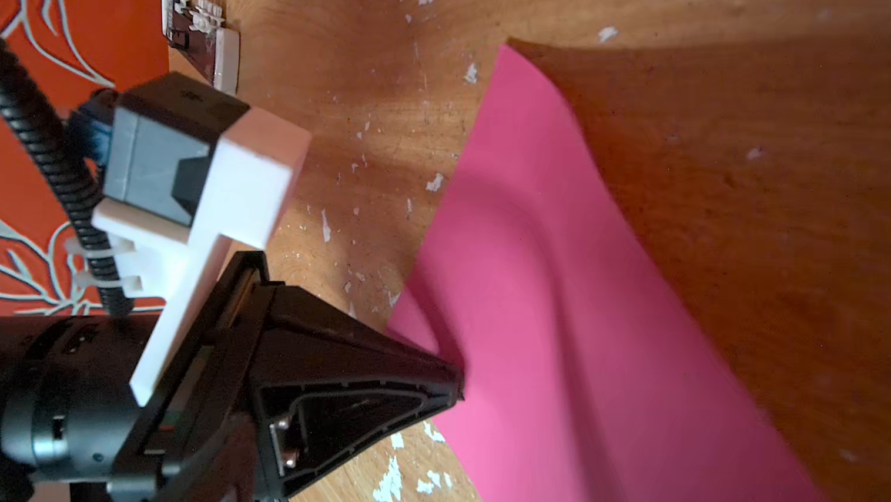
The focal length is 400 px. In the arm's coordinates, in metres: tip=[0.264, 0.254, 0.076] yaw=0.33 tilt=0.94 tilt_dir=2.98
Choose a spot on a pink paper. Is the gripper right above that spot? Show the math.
Pink paper: pixel (584, 476)
Spot straight below the gripper: (548, 362)
Gap right in the picture ≈ 0.032 m
Gap up in the picture ≈ -0.002 m
Picture right, in the arm's axes = (cos(yaw), sin(yaw)) = (cos(0.33), sin(0.33)) = (0.946, 0.324)
Picture up, in the arm's axes = (-sin(yaw), cos(yaw)) = (-0.324, 0.946)
Move = gap right * picture right + gap up * picture up = 0.032 * (0.946, 0.324) + (-0.002) * (-0.324, 0.946) = (0.031, 0.008) m
New position = tip + move = (0.264, 0.254) + (0.031, 0.008) = (0.295, 0.262) m
Distance to move = sqrt(0.031^2 + 0.008^2) = 0.032 m
Lined up (within 0.02 m)? 0.032 >= 0.02, so no
